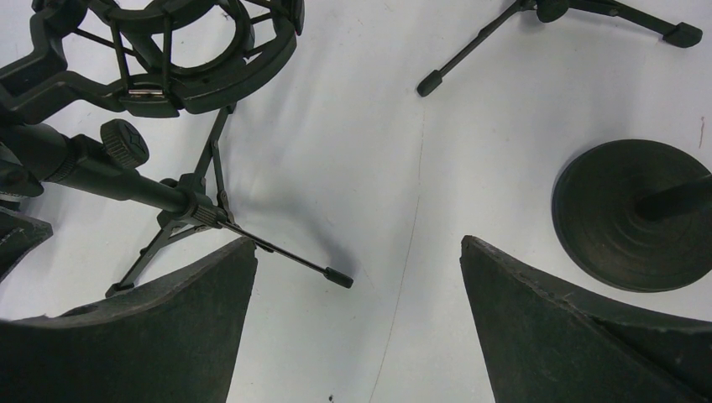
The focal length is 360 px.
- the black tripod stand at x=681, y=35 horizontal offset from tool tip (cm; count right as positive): 24.7
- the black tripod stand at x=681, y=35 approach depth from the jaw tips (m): 0.192
